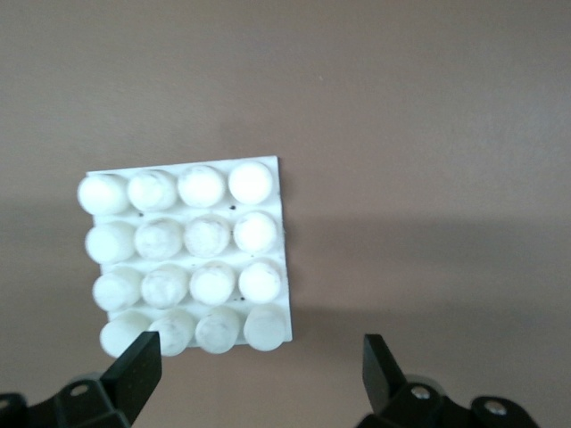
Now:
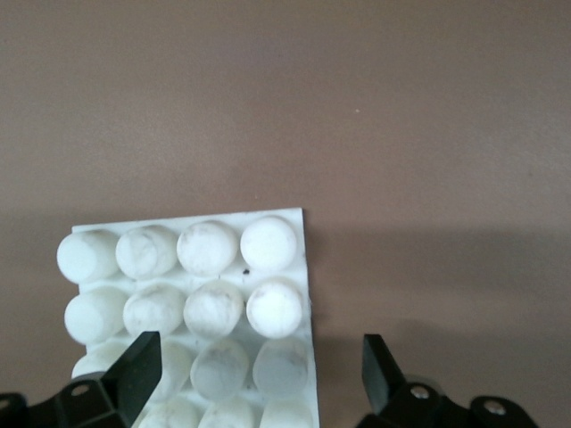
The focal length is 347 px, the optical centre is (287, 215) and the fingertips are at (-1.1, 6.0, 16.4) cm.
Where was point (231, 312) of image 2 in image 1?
[222, 235]
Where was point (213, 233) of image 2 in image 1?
[207, 173]
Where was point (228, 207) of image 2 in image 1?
[218, 155]
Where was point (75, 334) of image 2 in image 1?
[95, 255]
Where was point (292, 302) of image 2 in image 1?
[269, 227]
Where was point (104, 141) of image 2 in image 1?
[112, 100]
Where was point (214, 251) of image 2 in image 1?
[208, 188]
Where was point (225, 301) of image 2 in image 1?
[217, 227]
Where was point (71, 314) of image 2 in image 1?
[91, 240]
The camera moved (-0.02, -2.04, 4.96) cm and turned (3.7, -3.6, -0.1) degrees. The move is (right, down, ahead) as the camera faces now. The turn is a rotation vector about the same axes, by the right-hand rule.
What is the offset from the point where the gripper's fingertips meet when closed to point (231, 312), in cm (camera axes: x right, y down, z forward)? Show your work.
In image 1: (222, 235)
Lens distortion: small
Corrected for the turn = (222, 235) rotated by (-3.7, 3.6, 0.1) degrees = (244, 257)
Parallax in y = 257 - 312 = -55 px
Pixels from centre = 257 - 215 = 42 px
Depth = (focal length * move down - pixels from centre * move ahead) / parallax = (347 * (-2.04) - 42 * 4.96) / (-55) = (-707.88 - 208.32) / (-55) = -916.2 / (-55) = 16.7 cm
Right of the camera = (x - centre x) * depth / focal length = (231 - 287) * 16.7 / 347 = -2.7 cm
Down from the camera = (y - centre y) * depth / focal length = (312 - 215) * 16.7 / 347 = 4.7 cm
Offset = (right, down, depth) - fingertips = (-2.7, 4.7, 16.7) - (-1.1, 6.0, 16.4) = (-1.6, -1.3, 0.3) cm
Would closing now pinch that exact spot? maybe
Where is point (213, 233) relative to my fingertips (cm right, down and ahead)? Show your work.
In image 1: (207, 173)
Lens distortion: small
Corrected for the turn = (207, 173) rotated by (-3.7, 3.6, 0.1) degrees = (230, 196)
Parallax in y = 196 - 233 = -37 px
Pixels from centre = 196 - 215 = -19 px
Depth = (focal length * move down - pixels from centre * move ahead) / parallax = (347 * (-2.04) - (-19) * 4.96) / (-37) = (-707.88 - (-94.24)) / (-37) = -613.64 / (-37) = 16.6 cm
Right of the camera = (x - centre x) * depth / focal length = (213 - 287) * 16.6 / 347 = -3.5 cm
Down from the camera = (y - centre y) * depth / focal length = (233 - 215) * 16.6 / 347 = 0.9 cm
Offset = (right, down, depth) - fingertips = (-3.5, 0.9, 16.6) - (-1.1, 6.0, 16.4) = (-2.4, -5.1, 0.2) cm
Would closing now pinch that exact spot? no
